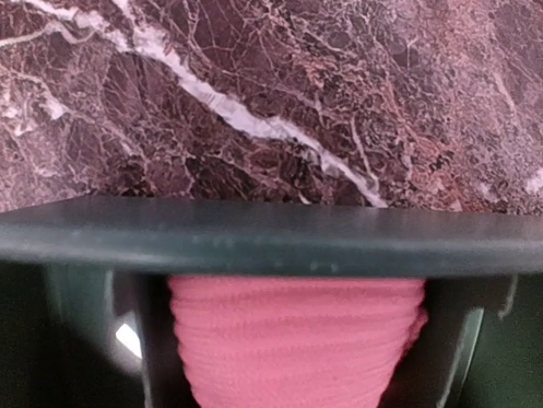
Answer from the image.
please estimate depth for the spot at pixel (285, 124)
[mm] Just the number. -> 121
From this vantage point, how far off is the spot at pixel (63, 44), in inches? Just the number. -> 4
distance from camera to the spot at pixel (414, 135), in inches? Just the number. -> 5
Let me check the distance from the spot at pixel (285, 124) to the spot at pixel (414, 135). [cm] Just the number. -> 5
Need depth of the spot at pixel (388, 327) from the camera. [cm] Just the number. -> 6
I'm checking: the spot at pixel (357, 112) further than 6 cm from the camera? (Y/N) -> Y
